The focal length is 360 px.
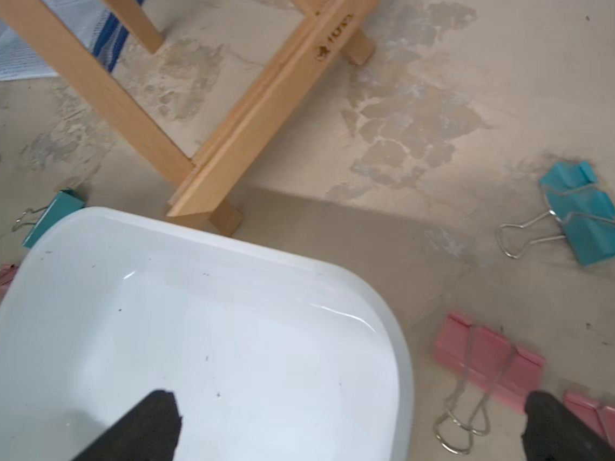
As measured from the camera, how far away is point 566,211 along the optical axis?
0.18 meters

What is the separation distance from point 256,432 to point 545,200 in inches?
8.41

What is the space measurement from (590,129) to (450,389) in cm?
16.6

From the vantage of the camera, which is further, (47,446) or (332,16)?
(47,446)

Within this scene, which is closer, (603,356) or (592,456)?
(592,456)

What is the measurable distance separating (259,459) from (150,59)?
345 millimetres

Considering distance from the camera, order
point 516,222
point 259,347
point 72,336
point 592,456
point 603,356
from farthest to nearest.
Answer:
point 72,336, point 259,347, point 516,222, point 603,356, point 592,456

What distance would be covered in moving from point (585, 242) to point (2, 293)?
444 mm

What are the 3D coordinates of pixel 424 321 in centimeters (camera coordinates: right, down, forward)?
(6.9, 4.9, 20.8)

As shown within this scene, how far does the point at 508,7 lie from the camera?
0.24 meters

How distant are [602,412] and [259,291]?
197 mm

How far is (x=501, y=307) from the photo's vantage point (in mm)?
194

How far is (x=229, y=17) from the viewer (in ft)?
1.14

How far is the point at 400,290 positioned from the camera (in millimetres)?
218

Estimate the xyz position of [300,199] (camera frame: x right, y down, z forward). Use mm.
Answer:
(-4, -21, 262)

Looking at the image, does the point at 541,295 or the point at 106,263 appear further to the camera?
the point at 106,263

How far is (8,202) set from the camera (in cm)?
38.8

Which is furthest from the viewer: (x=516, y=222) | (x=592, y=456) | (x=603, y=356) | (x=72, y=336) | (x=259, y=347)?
(x=72, y=336)

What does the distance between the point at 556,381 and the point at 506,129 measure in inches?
5.49

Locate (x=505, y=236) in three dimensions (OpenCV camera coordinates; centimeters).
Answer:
(11.7, 0.3, 20.3)

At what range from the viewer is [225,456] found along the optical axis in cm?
23.1

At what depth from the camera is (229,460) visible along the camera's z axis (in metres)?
0.23

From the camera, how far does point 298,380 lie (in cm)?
22.6
